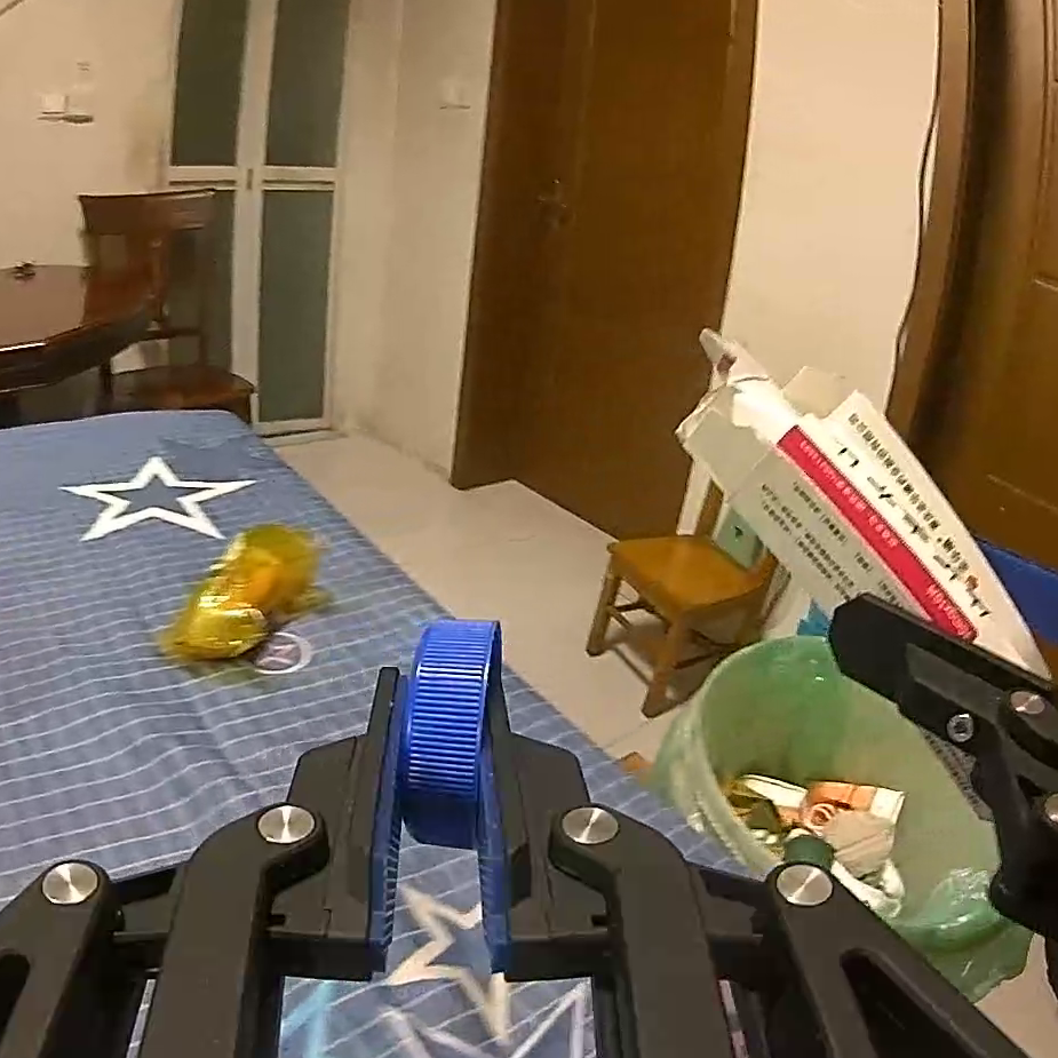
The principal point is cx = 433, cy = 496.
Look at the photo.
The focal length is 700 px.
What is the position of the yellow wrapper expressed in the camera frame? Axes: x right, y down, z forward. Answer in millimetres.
(-96, 38, 378)

